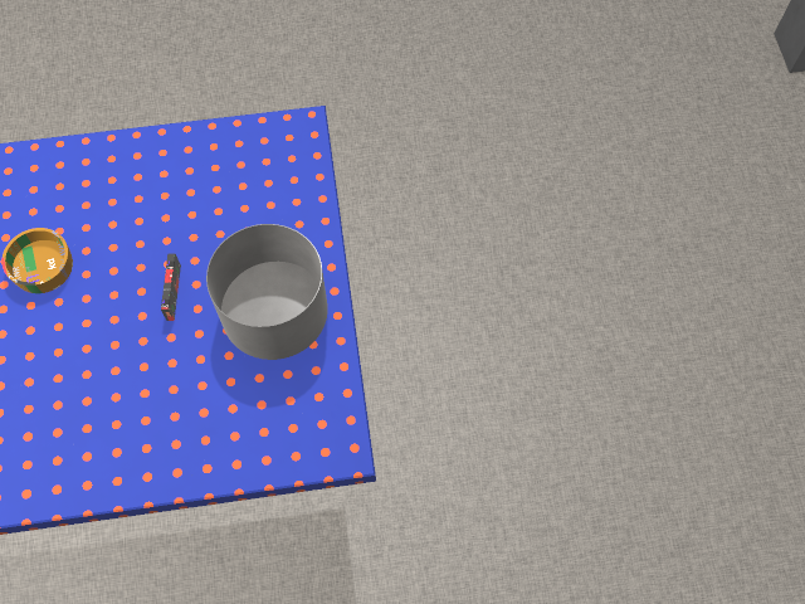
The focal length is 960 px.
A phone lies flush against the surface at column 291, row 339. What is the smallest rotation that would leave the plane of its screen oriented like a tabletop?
90 deg.

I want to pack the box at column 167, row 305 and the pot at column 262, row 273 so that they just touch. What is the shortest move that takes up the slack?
0.055 m.

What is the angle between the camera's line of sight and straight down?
25 deg.

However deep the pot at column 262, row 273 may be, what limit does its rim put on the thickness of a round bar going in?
0.127 m.

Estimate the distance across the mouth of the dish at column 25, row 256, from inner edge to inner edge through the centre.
0.071 m.

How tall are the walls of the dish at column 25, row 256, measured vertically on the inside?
0.021 m.

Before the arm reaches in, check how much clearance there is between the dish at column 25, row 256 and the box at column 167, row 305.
0.122 m.

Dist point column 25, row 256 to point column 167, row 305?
0.206 m.

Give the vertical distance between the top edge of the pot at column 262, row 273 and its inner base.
0.089 m.

